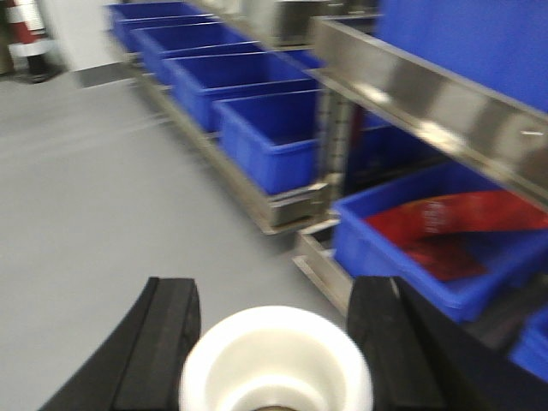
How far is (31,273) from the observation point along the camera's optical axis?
1.44 metres

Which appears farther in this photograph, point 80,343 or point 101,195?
point 101,195

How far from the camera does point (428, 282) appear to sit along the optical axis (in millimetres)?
825

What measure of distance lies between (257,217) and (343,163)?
1.063 feet

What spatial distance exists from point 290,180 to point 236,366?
1.14m

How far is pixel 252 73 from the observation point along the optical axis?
1807 millimetres

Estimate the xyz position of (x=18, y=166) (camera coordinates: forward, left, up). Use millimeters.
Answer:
(1911, 1143, 111)

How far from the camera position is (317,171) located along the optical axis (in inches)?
49.74

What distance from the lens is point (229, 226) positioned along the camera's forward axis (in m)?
1.61

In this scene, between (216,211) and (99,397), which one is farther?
(216,211)

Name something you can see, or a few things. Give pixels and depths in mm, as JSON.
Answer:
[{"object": "red sheet", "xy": [437, 226], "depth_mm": 1048}, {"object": "white fitting", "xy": [276, 359], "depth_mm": 110}]

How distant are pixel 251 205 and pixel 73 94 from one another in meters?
1.70

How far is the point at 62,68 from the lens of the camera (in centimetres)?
268.4

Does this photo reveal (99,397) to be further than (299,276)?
No

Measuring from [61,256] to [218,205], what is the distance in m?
0.59

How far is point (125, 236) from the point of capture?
1.57m

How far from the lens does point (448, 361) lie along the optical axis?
0.08 m

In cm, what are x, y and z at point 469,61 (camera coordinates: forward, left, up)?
(63.3, -29.2, 19.4)
